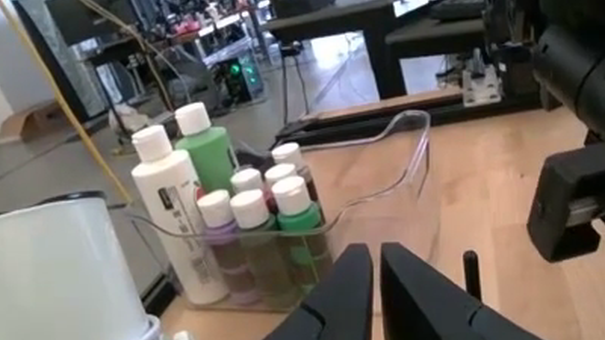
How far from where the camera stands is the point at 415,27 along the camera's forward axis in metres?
1.116

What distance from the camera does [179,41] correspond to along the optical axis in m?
4.537

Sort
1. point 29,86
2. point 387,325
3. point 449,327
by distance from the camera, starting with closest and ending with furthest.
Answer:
point 449,327 → point 387,325 → point 29,86

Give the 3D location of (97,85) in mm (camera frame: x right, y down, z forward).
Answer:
(-1834, -759, 4472)

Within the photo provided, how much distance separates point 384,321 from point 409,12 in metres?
1.158

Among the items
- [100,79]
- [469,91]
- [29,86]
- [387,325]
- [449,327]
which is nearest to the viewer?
[449,327]

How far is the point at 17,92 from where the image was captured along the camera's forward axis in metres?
5.392

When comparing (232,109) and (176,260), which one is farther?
(232,109)

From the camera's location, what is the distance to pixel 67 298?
188 mm

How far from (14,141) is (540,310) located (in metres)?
6.070

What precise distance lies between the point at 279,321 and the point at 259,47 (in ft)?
15.621

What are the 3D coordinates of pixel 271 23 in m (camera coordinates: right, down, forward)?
(-0.083, -0.397, 1.334)

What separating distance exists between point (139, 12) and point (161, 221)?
449.0 cm

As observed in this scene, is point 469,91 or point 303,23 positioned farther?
point 303,23

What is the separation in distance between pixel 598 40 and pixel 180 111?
1.101 ft

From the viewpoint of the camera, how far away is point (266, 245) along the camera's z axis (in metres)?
0.387

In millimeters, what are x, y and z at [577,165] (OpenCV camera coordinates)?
(108, -2, 188)

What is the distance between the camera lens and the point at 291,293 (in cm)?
40.4

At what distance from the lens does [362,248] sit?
10.1cm

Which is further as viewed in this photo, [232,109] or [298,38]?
[232,109]

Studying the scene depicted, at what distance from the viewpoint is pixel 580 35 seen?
249 millimetres

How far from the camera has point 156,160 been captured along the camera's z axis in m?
0.411

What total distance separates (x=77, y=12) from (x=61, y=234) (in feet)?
15.058
